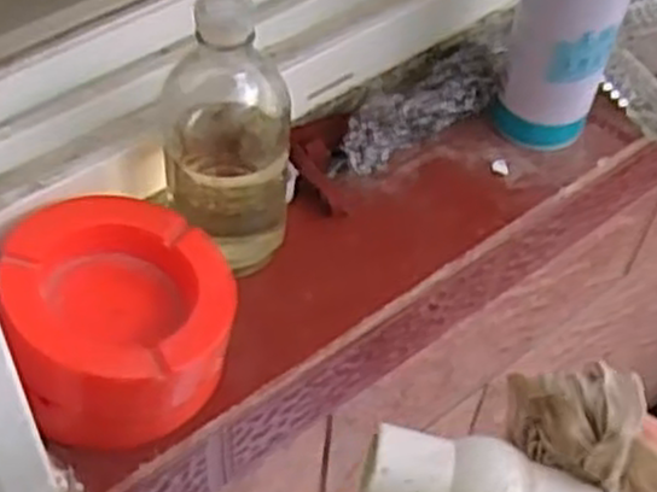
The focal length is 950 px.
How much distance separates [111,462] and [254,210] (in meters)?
0.158

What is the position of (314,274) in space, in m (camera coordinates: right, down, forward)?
(-0.009, 0.018, 0.581)

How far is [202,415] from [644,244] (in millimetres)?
596

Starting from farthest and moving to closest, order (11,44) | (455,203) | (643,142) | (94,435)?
(643,142) → (455,203) → (11,44) → (94,435)

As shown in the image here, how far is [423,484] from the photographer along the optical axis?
0.924 ft

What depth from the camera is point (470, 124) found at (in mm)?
670

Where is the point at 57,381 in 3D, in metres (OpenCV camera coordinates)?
(-0.137, 0.069, 0.471)

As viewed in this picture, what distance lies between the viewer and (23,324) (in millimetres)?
452

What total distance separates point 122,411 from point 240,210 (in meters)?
0.128

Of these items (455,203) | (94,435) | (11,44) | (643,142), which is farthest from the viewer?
(643,142)

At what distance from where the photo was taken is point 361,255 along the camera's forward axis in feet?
1.919

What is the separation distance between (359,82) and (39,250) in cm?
26.6

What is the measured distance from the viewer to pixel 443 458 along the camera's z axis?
0.284 m

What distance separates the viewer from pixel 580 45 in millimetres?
606

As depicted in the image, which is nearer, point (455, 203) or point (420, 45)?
point (455, 203)

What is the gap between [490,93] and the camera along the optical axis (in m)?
0.668

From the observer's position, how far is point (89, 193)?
21.16 inches

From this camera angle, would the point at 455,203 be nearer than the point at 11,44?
No

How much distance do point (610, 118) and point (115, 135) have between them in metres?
0.348

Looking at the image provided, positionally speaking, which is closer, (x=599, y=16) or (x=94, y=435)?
(x=94, y=435)

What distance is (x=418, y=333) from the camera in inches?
25.18

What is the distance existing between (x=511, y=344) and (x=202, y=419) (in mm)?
405

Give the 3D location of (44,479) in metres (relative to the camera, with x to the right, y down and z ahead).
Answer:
(-0.140, 0.115, 0.457)
